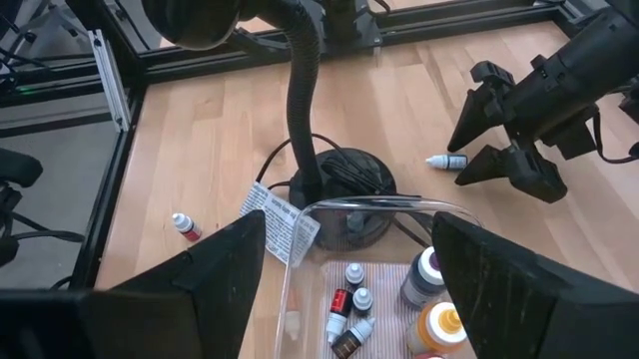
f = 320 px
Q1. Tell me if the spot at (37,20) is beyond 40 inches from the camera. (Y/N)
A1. Y

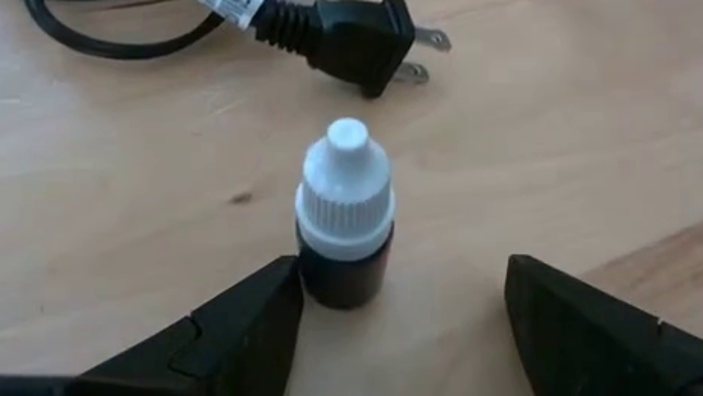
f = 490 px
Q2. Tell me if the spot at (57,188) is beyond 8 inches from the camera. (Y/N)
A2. N

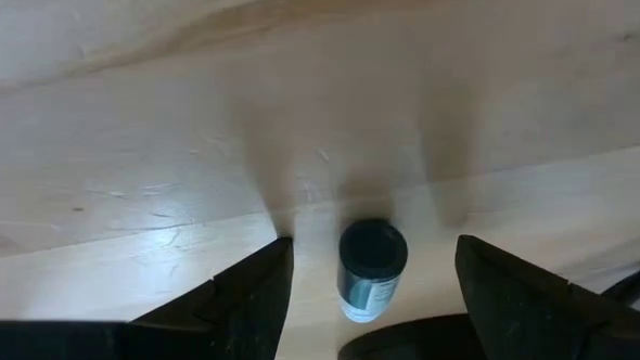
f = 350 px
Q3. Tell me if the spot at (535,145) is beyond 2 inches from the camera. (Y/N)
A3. Y

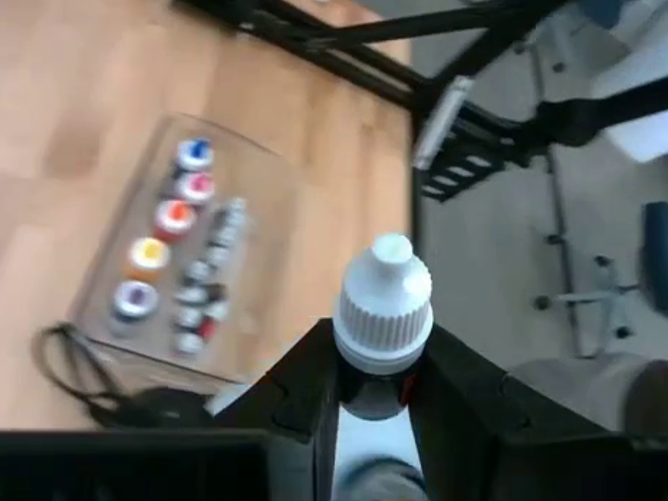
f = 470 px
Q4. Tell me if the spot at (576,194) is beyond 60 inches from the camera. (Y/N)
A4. Y

